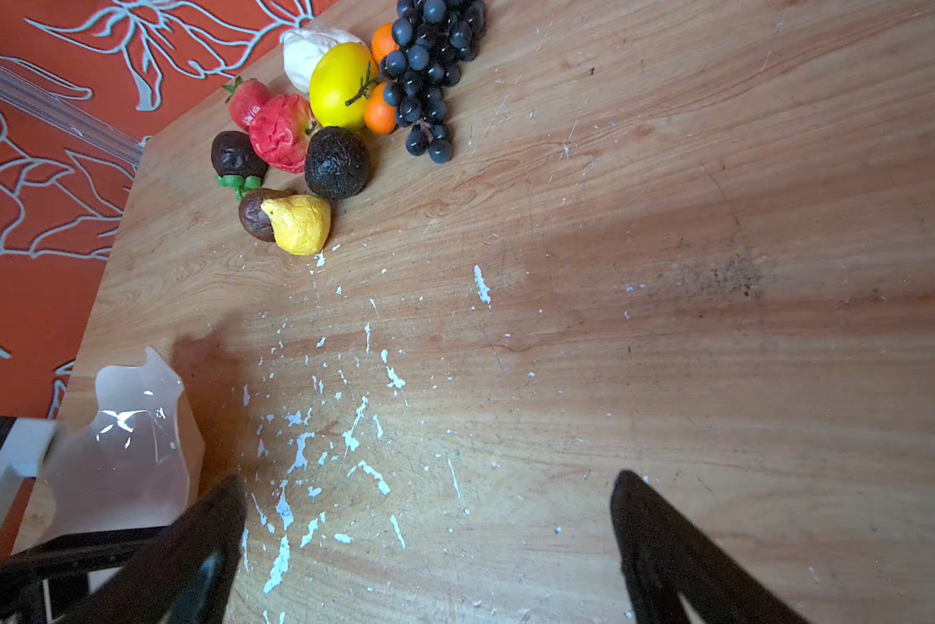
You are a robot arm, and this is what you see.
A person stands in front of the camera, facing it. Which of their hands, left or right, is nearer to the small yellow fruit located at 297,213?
right

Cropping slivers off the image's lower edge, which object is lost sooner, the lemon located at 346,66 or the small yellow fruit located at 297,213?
the small yellow fruit

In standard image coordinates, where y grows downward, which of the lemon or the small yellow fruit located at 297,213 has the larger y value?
the small yellow fruit

